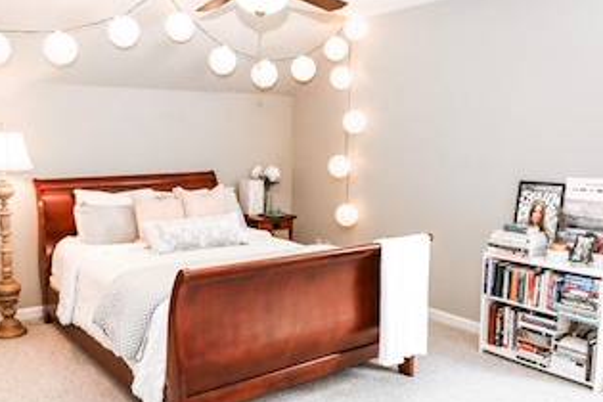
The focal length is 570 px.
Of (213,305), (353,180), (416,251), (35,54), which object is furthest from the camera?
(353,180)

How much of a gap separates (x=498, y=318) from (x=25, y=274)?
3.72 m

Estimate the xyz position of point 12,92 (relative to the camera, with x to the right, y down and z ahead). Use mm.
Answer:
(-2300, -855, 4362)

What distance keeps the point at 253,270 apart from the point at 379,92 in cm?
274

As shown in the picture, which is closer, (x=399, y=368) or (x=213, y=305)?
(x=213, y=305)

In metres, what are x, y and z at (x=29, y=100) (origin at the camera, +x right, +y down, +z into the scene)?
(-2.21, -0.81, 4.45)

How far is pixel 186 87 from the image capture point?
5290 millimetres

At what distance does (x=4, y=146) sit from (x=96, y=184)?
0.93m

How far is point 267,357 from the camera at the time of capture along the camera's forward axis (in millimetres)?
3028

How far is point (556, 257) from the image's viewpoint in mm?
3771

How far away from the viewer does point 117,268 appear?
3.50 metres

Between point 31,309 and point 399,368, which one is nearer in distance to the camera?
point 399,368

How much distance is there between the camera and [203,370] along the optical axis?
2.77 metres

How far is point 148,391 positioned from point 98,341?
32.1 inches

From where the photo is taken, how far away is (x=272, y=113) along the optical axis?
5980mm

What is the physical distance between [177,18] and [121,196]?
1.80 metres

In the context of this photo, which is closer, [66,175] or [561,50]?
[561,50]

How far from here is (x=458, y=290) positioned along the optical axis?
4615 mm

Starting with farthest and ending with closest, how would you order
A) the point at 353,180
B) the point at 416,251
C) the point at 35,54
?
1. the point at 353,180
2. the point at 35,54
3. the point at 416,251

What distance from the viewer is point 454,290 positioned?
464cm

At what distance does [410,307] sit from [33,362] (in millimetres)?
2524

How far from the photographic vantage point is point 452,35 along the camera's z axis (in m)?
4.48

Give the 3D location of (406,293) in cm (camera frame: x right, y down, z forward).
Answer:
(63, 57, 348)
